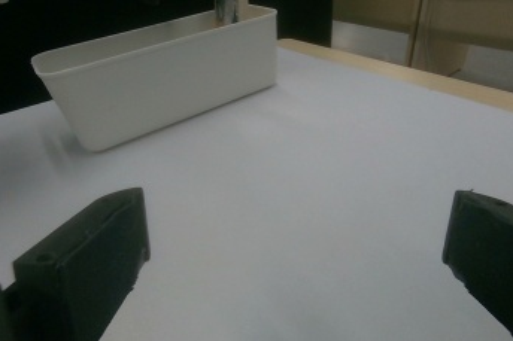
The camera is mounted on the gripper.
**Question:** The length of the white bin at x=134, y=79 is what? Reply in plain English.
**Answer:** Maybe 10.0 inches.

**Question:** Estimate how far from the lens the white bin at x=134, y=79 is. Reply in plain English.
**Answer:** The white bin at x=134, y=79 sits about 13.4 inches away.

